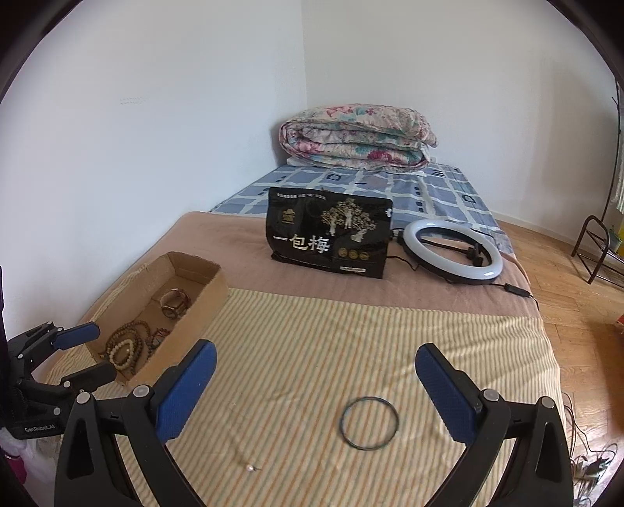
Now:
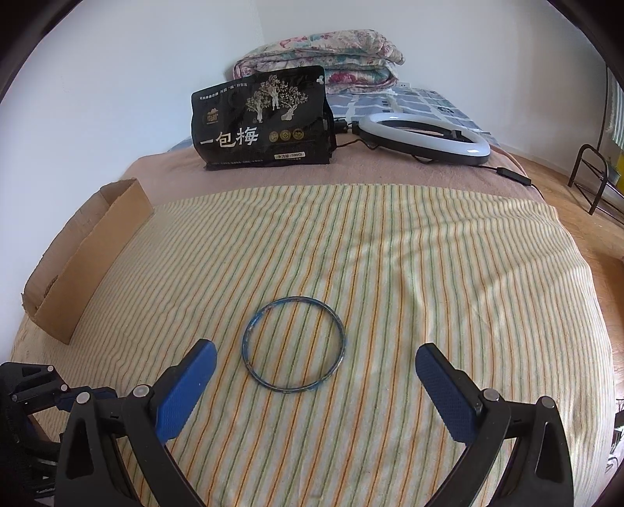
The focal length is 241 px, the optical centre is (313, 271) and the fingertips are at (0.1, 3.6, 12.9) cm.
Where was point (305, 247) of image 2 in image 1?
[374, 363]
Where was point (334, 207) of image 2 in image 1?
[390, 330]
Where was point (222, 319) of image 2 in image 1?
[323, 408]
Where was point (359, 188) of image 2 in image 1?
[406, 312]
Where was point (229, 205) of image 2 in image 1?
[309, 312]
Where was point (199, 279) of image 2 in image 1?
[299, 376]
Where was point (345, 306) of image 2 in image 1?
[399, 403]
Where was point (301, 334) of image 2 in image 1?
[375, 419]
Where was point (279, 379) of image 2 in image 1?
[362, 443]
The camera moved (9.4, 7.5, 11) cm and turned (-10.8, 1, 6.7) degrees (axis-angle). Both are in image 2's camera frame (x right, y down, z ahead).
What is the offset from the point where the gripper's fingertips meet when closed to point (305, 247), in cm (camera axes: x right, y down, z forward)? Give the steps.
Match in image 1: (374, 363)
Lens distortion: too large to triangulate
Estimated depth ≈ 21.0 cm
Right of the camera = (x - centre x) · depth / focal length = (305 - 313) · 21.0 / 241 = -0.7 cm
Down from the camera = (y - centre y) · depth / focal length = (247 - 271) · 21.0 / 241 = -2.1 cm
Offset = (right, down, depth) - fingertips = (-0.7, -2.1, 21.0) - (0.1, 3.6, 12.9) = (-0.8, -5.7, 8.1) cm
Would closing now pinch that exact spot? no
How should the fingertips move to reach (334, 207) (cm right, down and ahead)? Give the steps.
Match in image 1: (390, 330)
Lens distortion: too large to triangulate
Estimated depth ≈ 24.2 cm
Right of the camera ≈ 2.1 cm
Down from the camera ≈ -6.7 cm
Offset = (right, down, depth) - fingertips = (2.1, -6.7, 24.2) - (0.1, 3.6, 12.9) = (2.0, -10.3, 11.3) cm
Would closing now pinch that exact spot? no
